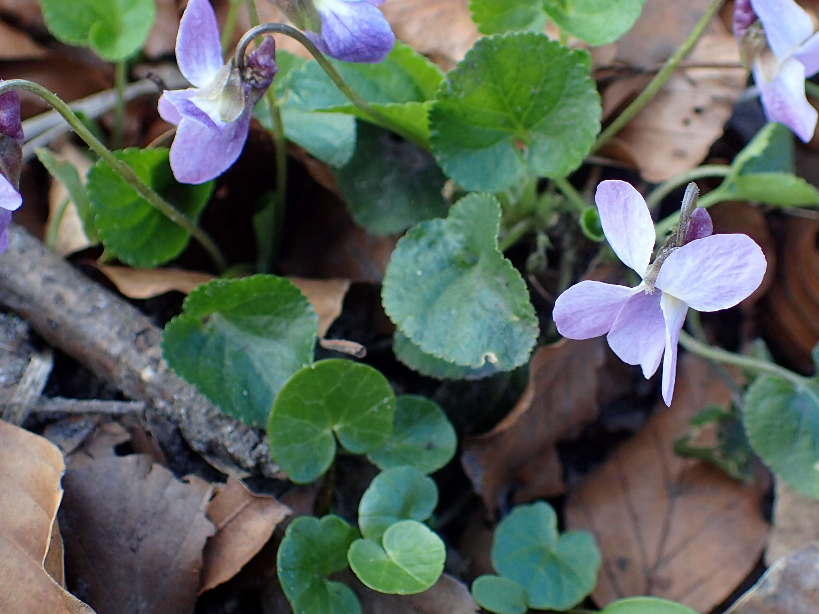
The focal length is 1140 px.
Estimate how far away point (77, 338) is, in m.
0.12
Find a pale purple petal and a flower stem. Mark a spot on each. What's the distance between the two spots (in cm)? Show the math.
Pale purple petal: pixel (673, 342), depth ≈ 9.6 cm
Flower stem: pixel (106, 157), depth ≈ 11.4 cm
Gap across the image ≈ 5.5 cm
Depth gap = 11.4 - 9.6 = 1.8 cm
Distance = sqrt(gap across the image^2 + depth gap^2) = sqrt(5.5^2 + 1.8^2) = 5.8 cm
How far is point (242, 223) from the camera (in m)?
0.14
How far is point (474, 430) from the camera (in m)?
0.13
